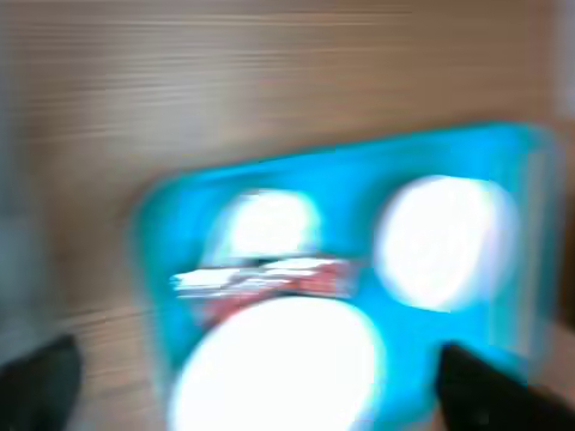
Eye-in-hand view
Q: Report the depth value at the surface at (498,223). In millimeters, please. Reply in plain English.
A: That's 435 mm.
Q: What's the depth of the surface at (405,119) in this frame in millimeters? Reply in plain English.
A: The depth is 363 mm.
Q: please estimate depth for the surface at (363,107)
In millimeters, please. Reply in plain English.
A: I'd estimate 343 mm.
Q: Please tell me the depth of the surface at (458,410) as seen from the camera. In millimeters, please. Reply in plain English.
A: The surface at (458,410) sits about 85 mm away.
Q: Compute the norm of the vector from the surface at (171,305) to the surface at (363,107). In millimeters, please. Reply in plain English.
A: They're about 232 mm apart.
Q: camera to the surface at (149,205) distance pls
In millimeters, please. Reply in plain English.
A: Looks like 284 mm.
